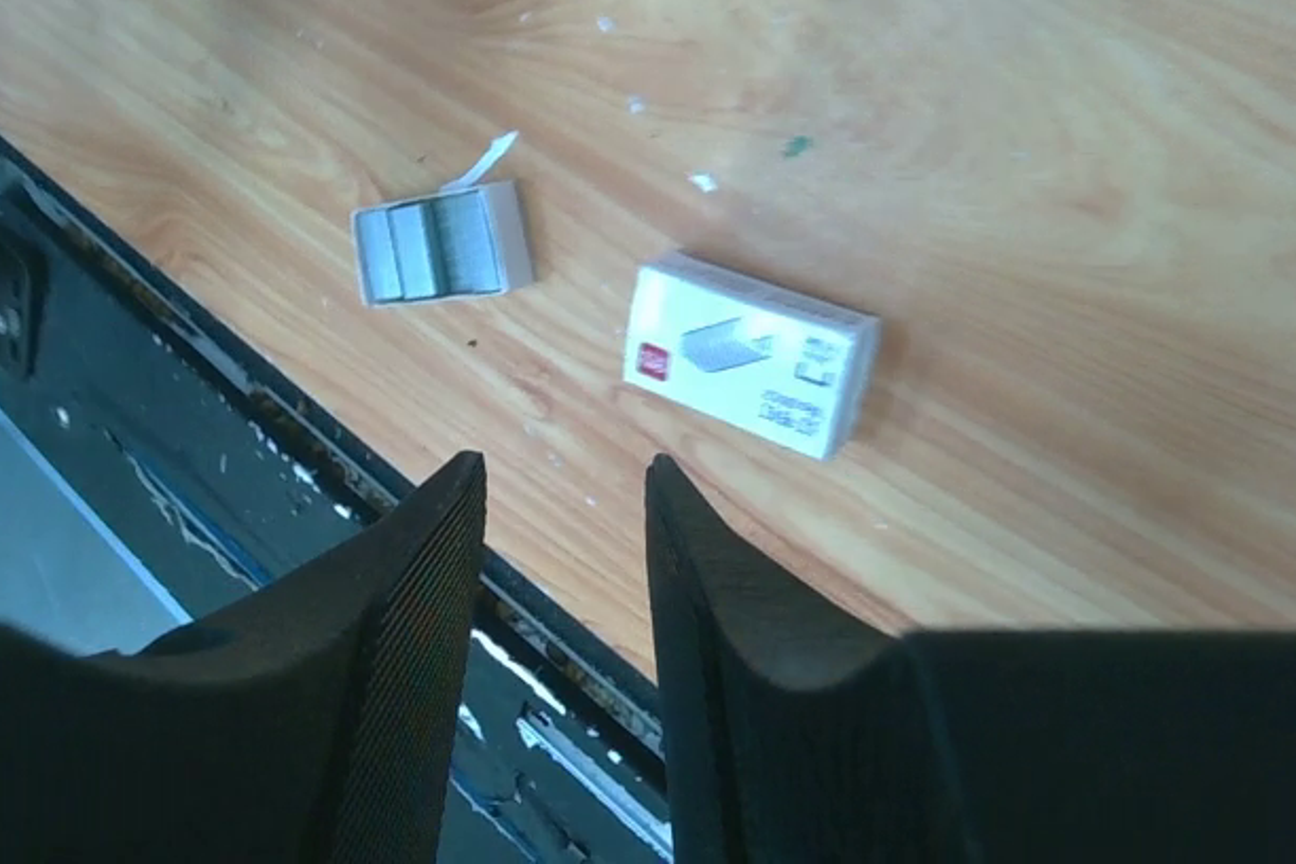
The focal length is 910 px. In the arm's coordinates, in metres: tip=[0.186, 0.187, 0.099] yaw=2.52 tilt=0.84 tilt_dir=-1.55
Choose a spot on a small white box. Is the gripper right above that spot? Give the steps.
Small white box: at (754, 354)
Spot straight below the gripper: (745, 378)
Gap right in the picture: about 0.002 m
Gap up in the picture: about 0.006 m
Picture right, in the arm's axes = (cos(yaw), sin(yaw)) = (cos(2.52), sin(2.52)) = (-0.813, 0.582)
Picture up, in the arm's axes = (-sin(yaw), cos(yaw)) = (-0.582, -0.813)
Move = gap right * picture right + gap up * picture up = 0.002 * (-0.813, 0.582) + 0.006 * (-0.582, -0.813) = (-0.005, -0.004) m
Goal = tip + move = (0.186, 0.187) + (-0.005, -0.004) = (0.181, 0.183) m
Distance to move = sqrt((-0.005)^2 + (-0.004)^2) = 0.006 m
Lined up (within 0.02 m)? 0.006 < 0.02, so yes
